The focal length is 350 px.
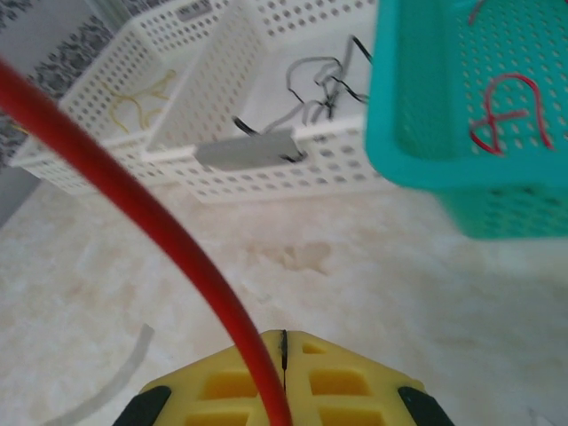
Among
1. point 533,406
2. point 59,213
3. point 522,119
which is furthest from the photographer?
point 59,213

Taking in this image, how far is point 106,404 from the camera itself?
0.853 ft

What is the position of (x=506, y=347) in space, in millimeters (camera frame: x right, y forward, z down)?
(115, 179, 68)

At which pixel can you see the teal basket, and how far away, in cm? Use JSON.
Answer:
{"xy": [418, 106], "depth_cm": 20.1}

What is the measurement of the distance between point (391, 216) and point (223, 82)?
0.248 m

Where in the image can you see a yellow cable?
[138,102]

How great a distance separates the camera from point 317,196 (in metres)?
0.289

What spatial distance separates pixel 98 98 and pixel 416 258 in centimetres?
51.6

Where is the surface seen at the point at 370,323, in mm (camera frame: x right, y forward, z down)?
(53, 215, 66)

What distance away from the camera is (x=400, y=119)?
16.8 centimetres

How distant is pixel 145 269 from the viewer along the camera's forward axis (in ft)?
1.084

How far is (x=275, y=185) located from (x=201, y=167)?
0.061 metres

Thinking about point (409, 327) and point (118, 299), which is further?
point (118, 299)

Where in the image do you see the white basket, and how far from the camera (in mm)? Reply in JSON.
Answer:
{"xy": [266, 181], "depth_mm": 280}

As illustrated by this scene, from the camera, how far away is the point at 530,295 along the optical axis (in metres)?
0.187

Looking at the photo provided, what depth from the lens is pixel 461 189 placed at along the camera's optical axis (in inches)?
5.03

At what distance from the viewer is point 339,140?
8.51 inches

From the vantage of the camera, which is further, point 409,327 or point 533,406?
point 409,327

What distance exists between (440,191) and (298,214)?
0.166 m

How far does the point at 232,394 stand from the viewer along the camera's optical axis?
73mm
